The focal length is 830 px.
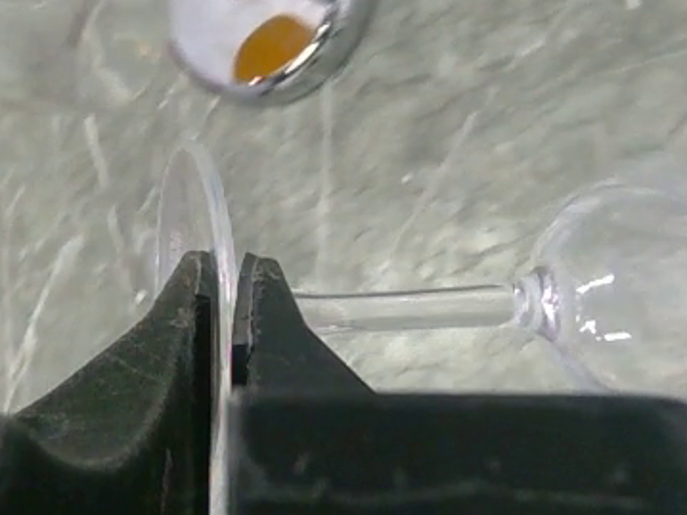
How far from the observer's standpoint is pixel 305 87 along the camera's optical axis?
1.429 ft

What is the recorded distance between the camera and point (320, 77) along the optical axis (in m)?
0.43

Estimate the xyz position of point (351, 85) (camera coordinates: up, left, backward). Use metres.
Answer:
(0.089, -0.003, -0.425)

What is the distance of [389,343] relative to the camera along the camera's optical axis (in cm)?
41.7

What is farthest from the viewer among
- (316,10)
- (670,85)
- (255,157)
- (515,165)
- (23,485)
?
(255,157)

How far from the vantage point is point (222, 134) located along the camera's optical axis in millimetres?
475

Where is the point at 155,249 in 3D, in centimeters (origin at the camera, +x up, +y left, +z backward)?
(0.5, 11.7, -50.7)

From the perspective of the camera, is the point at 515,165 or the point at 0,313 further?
the point at 0,313

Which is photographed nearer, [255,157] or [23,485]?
[23,485]

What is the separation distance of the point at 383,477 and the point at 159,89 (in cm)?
49.6

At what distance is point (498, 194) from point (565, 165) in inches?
1.30

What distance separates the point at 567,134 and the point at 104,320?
0.32 m

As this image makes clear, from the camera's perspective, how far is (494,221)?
1.261ft

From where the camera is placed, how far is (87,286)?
545mm

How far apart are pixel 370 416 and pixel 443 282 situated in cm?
36.8

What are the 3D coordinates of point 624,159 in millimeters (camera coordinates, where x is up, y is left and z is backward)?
(41, -115, -352)

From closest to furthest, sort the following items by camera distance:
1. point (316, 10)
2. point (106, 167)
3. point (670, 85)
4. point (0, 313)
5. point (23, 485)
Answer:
point (23, 485)
point (670, 85)
point (316, 10)
point (106, 167)
point (0, 313)

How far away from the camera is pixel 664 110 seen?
1.123 ft

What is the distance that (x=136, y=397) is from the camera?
87 mm

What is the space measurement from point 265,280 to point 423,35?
29.3 cm

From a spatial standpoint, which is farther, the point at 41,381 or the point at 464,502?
the point at 41,381

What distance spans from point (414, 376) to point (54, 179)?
11.91 inches

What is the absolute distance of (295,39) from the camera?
424 mm
